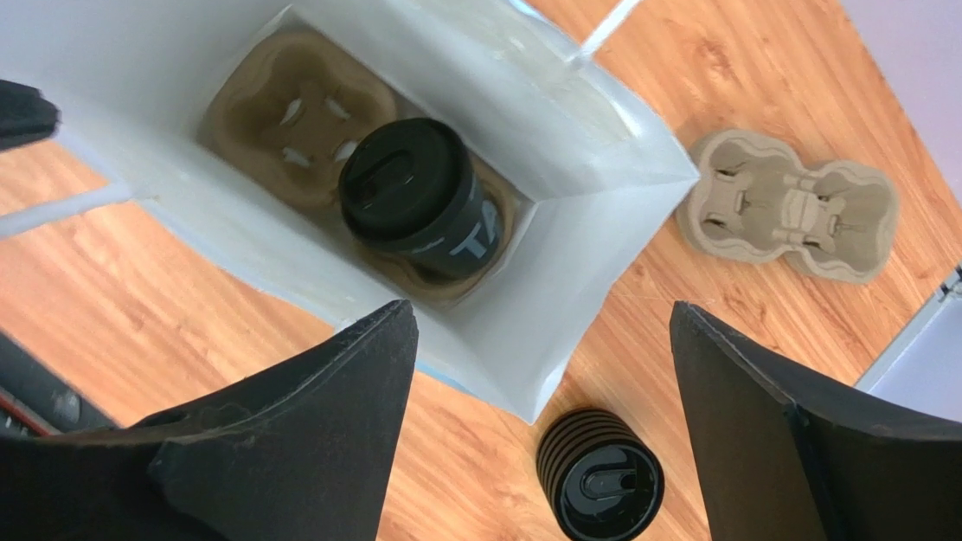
the takeout coffee seen at (413, 196) width across - 8.1 cm.
approx. length of the takeout coffee seen at (413, 196) - 11.9 cm.
true distance the takeout coffee seen at (413, 196) to the white bag seen at (157, 15) - 15.1 cm.
the takeout coffee seen at (413, 196) z distance from camera - 32.2 cm.
